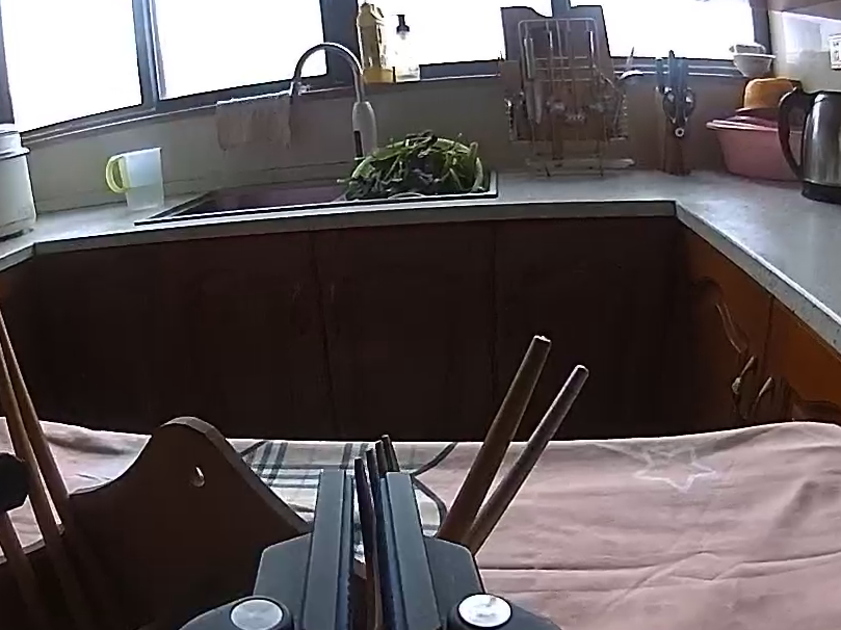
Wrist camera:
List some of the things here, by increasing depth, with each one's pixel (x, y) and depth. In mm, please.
1. pink plastic basin: [750, 148]; 1265 mm
2. green leafy vegetable: [423, 163]; 1402 mm
3. silver faucet: [364, 117]; 1575 mm

